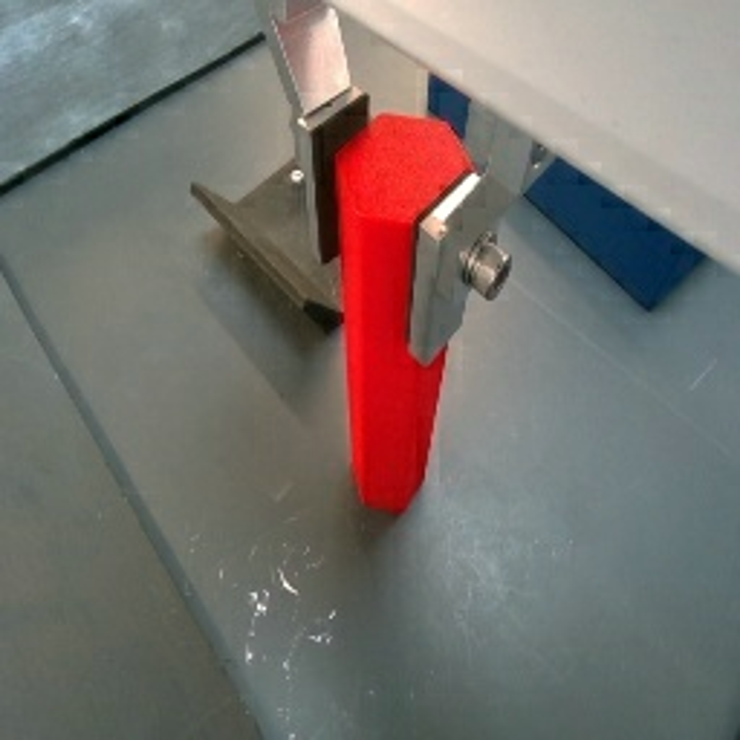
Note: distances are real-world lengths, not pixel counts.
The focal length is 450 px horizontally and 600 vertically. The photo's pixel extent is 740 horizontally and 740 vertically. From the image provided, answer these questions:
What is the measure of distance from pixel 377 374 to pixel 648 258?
21.8 centimetres

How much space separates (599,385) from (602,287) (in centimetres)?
6.4

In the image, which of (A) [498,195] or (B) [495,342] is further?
(B) [495,342]

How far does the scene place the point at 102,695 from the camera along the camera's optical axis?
6.61 inches

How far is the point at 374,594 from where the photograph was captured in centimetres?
22.2

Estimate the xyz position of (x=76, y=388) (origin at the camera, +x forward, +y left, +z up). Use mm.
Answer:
(281, 179, -9)

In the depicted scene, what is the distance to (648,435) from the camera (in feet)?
0.839

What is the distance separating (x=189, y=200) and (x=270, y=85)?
0.447 feet

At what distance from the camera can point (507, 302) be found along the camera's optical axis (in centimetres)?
30.2

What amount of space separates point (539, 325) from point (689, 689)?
0.531 ft

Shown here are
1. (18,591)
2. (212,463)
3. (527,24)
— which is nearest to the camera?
(527,24)

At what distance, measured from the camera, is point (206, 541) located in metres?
0.236

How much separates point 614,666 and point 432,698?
85 mm

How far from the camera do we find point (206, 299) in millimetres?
311

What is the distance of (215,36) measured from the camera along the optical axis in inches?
17.43

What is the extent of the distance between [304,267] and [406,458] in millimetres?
152

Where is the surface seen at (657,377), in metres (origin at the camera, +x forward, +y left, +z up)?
(0.272, -0.180, -0.003)

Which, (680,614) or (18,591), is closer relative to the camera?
(18,591)

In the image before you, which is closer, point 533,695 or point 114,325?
point 533,695

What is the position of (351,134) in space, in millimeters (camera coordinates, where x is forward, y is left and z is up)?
(136, 3, 53)

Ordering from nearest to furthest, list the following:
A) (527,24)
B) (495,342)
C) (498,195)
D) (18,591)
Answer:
(527,24)
(498,195)
(18,591)
(495,342)

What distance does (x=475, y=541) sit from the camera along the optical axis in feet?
0.761

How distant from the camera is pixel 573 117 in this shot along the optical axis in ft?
0.228
